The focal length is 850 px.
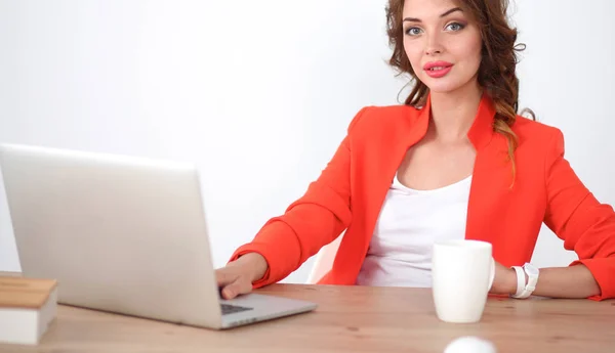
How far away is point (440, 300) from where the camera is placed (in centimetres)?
126

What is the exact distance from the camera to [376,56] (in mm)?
2684

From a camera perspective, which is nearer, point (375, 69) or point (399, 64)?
point (399, 64)

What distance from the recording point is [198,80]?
2811 millimetres

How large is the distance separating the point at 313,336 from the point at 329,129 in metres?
1.63

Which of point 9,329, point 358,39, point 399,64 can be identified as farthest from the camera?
point 358,39

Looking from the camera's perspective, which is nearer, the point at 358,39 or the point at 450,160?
the point at 450,160

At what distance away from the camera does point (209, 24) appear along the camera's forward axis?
9.18 feet

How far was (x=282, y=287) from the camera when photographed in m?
1.54

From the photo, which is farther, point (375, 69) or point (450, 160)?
point (375, 69)

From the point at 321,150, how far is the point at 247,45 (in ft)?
1.38

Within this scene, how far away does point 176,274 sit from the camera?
1.15 meters

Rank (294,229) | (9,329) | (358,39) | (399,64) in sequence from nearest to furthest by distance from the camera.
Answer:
1. (9,329)
2. (294,229)
3. (399,64)
4. (358,39)

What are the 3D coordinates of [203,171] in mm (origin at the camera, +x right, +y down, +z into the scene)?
(-346, -17, 2832)

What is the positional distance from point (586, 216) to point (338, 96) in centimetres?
109

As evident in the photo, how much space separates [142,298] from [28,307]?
18 cm

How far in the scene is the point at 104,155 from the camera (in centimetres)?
114

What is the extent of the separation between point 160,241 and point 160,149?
5.68 ft

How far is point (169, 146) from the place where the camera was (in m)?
2.84

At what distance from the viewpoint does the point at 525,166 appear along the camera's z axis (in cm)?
193

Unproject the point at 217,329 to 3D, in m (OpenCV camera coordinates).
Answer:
(-0.12, 0.21, 1.16)

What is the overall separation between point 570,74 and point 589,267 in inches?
45.7

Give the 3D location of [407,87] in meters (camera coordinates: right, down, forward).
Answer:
(0.32, -0.28, 2.70)
